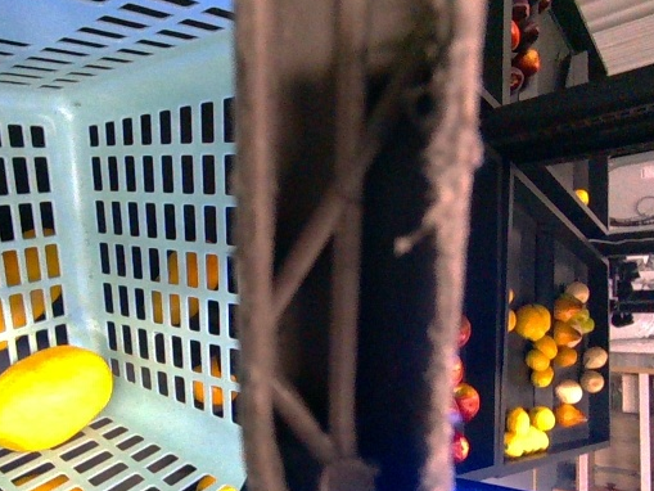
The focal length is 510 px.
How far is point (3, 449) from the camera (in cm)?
31.3
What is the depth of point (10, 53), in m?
0.22
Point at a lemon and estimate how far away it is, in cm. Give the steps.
Location: (46, 396)
Edges: (16, 361), (73, 436)
Apparent size = sqrt((73 - 16)^2 + (436 - 361)^2) = 94 px
True size ≈ 5.7 cm
Depth = focal length * true size / apparent size = 510 * 5.7 / 94 = 30.9 cm
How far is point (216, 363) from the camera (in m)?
0.31
